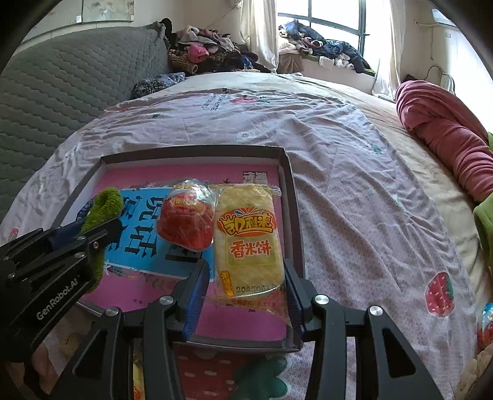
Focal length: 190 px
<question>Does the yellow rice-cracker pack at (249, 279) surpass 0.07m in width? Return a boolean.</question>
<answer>False</answer>
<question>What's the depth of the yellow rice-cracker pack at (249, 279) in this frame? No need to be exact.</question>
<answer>It's roughly 0.10m from the lens.</answer>
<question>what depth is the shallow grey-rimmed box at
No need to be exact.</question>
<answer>The shallow grey-rimmed box sits about 0.25m away.</answer>
